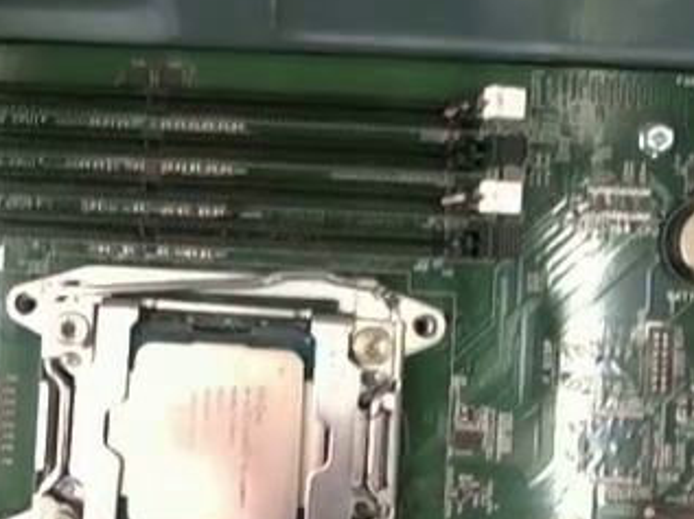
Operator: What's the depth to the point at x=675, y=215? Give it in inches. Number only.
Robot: 8
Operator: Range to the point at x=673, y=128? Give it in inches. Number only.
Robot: 8
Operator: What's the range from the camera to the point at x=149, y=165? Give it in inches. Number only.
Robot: 8
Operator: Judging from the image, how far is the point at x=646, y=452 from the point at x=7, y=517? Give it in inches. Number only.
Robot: 6
